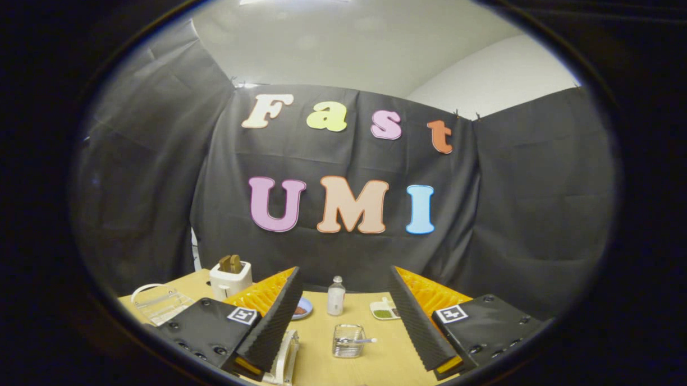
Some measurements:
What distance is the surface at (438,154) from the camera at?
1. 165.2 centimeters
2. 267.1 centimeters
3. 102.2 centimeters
3
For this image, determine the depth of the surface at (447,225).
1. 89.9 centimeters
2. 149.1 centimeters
1
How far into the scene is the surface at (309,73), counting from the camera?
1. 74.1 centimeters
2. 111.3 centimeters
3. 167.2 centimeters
3
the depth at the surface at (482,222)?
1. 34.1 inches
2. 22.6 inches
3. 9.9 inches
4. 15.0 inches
1
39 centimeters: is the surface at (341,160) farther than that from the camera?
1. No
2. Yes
2
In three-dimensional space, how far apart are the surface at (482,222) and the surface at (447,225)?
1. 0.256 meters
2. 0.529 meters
1
